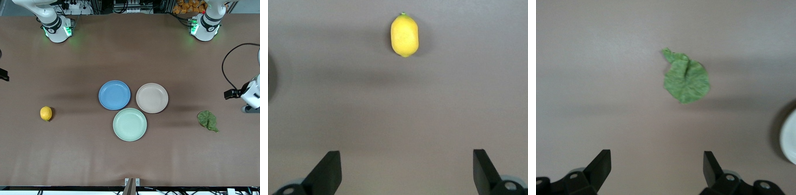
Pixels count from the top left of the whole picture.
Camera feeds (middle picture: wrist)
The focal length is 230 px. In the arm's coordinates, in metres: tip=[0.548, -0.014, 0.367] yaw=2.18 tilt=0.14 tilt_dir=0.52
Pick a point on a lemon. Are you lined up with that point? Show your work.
Lemon: pixel (404, 35)
Spot straight below the gripper: (417, 56)
Error right in the image ≈ -0.024 m
Error up in the image ≈ 0.055 m
Image right, in the arm's axes = (cos(yaw), sin(yaw)) = (cos(2.18), sin(2.18)) = (-0.572, 0.820)
Image up, in the arm's axes = (-sin(yaw), cos(yaw)) = (-0.820, -0.572)
Move = error right × image right + error up × image up = -0.024 × (-0.572, 0.820) + 0.055 × (-0.820, -0.572) = (-0.031, -0.051) m
Target = tip + move = (0.548, -0.014) + (-0.031, -0.051) = (0.517, -0.065) m
Distance to move = √((-0.031)² + (-0.051)²) = 0.060 m
Lined up (within 0.02 m)? 0.060 ≥ 0.02, so no
